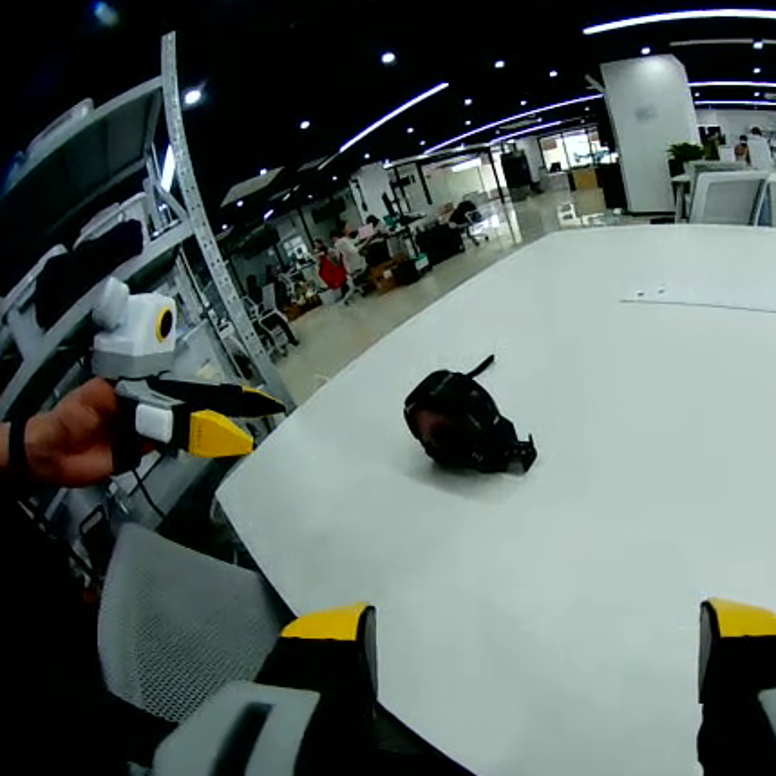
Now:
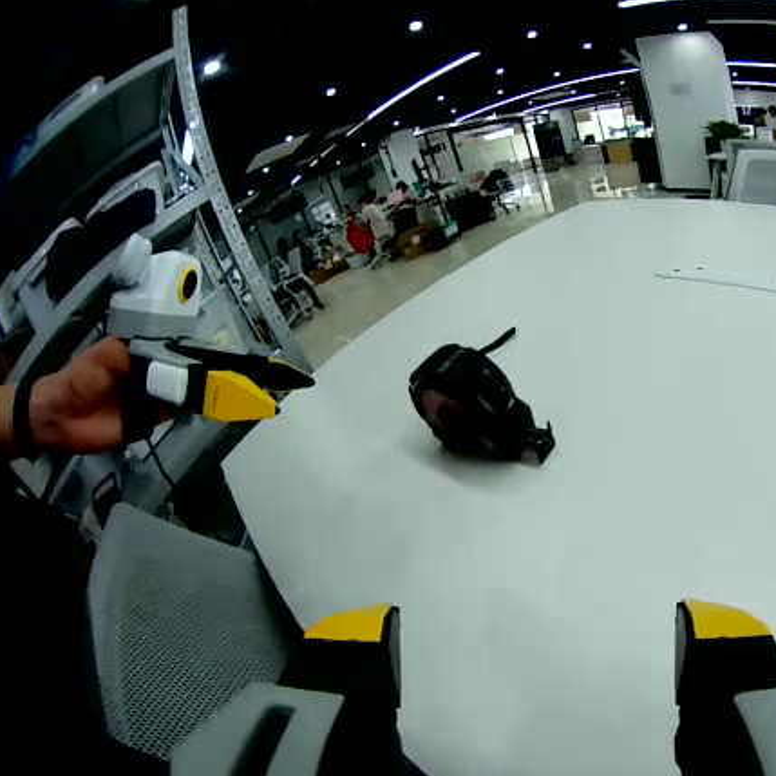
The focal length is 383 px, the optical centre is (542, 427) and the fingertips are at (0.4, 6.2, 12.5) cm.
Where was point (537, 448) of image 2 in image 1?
[521, 459]
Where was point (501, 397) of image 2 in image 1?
[488, 414]
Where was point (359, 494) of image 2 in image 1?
[354, 511]
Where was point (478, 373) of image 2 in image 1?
[467, 394]
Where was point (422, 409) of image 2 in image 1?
[416, 429]
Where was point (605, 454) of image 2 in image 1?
[585, 462]
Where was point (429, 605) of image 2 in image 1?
[431, 605]
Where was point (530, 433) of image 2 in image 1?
[514, 446]
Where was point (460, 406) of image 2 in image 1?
[454, 423]
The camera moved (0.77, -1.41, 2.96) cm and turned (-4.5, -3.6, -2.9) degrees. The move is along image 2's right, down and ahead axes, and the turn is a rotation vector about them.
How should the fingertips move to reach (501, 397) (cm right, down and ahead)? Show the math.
Match in image 1: (488, 414)
Lens distortion: small
Corrected for the turn = (488, 414) rotated by (4.5, 3.6, 2.9) degrees = (514, 382)
Disparity in y = 382 − 397 = -15 px
Pixels from centre = 382 − 427 = -45 px
Depth = (focal length × move down − pixels from centre × move ahead) ÷ disparity = (383 × (-1.41) − (-45) × 2.96) ÷ (-15) = (-540.03 − (-133.2)) ÷ (-15) = -406.83 ÷ (-15) = 27.1 cm
Right of the camera = (x − centre x) × depth ÷ focal length = (501 − 542) × 27.1 ÷ 383 = -2.9 cm
Down from the camera = (y − centre y) × depth ÷ focal length = (397 − 427) × 27.1 ÷ 383 = -2.1 cm
From the fingertips = (right, down, depth) − fingertips = (-2.9, -2.1, 27.1) − (0.4, 6.2, 12.5) = (-3.3, -8.3, 14.6) cm
Would closing now pinch that exact spot? no
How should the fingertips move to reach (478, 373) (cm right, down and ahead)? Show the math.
Match in image 1: (467, 394)
Lens distortion: small
Corrected for the turn = (467, 394) rotated by (4.5, 3.6, 2.9) degrees = (494, 361)
Disparity in x = 494 − 478 = 16 px
Pixels from centre = 494 − 542 = -48 px
Depth = (focal length × move right − pixels from centre × move ahead) ÷ disparity = (383 × 0.77 − (-48) × 2.96) ÷ 16 = (294.91 − (-142.08)) ÷ 16 = 436.99 ÷ 16 = 27.3 cm
Right of the camera = (x − centre x) × depth ÷ focal length = (478 − 542) × 27.3 ÷ 383 = -4.6 cm
Down from the camera = (y − centre y) × depth ÷ focal length = (373 − 427) × 27.3 ÷ 383 = -3.8 cm
From the fingertips = (right, down, depth) − fingertips = (-4.6, -3.8, 27.3) − (0.4, 6.2, 12.5) = (-5.0, -10.0, 14.8) cm
Would closing now pinch that exact spot? no
